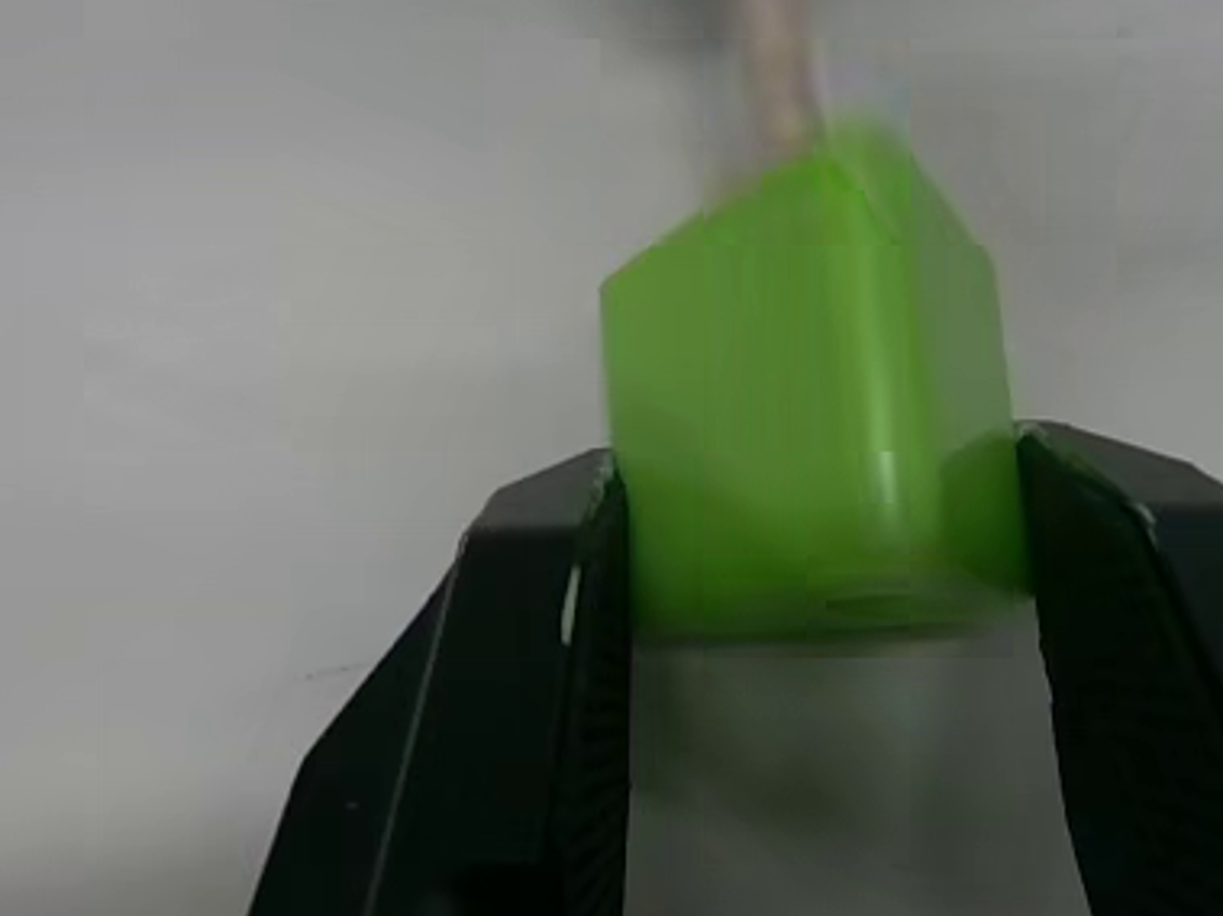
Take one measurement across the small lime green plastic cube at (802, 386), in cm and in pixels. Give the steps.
Physical size ≈ 2.9 cm
Edges: (609, 407), (1004, 366)
Apparent size = √((1004 - 609)² + (407 - 366)²) = 397 px
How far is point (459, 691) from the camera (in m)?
0.066
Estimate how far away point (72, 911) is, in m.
0.088
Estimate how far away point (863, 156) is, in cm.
8.1
